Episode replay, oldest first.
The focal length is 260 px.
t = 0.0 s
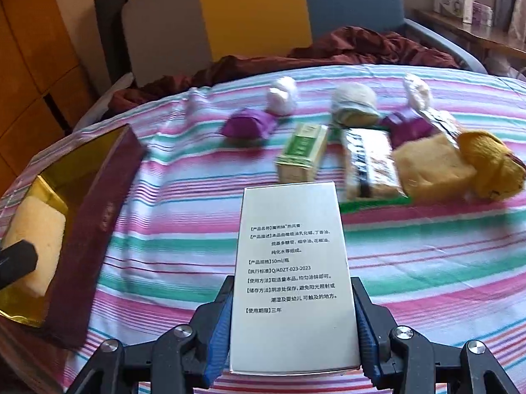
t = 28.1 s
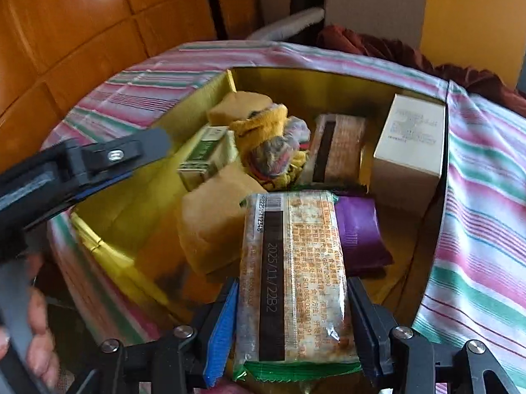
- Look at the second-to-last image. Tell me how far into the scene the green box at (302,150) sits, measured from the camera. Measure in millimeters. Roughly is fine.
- approximately 228 millimetres
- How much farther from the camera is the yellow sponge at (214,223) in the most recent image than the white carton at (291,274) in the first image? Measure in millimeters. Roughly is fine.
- 60 millimetres
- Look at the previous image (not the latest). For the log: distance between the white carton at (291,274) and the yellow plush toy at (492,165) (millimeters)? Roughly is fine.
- approximately 203 millimetres
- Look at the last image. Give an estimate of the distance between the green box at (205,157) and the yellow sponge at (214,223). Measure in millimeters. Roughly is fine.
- approximately 80 millimetres
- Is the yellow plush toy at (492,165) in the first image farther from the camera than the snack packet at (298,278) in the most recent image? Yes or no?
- yes
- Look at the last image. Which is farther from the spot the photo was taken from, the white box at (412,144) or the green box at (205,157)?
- the green box
